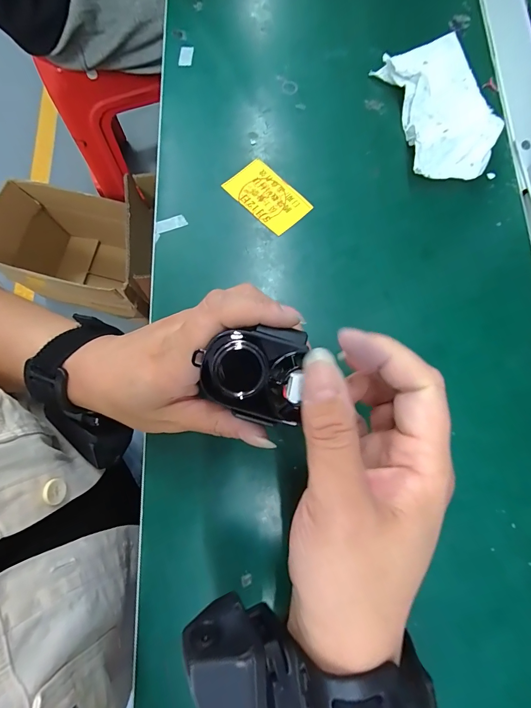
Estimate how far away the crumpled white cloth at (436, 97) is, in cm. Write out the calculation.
Edge pixels: (413, 48), (473, 179)
Actual size: about 11.8 cm
Size in the image = sqrt((473 - 413)^2 + (179 - 48)^2) = 144 px
Focal length: about 350 px
Distance from the camera = focal length * actual size / size in the image = 350 * 11.8 / 144 = 28.7 cm
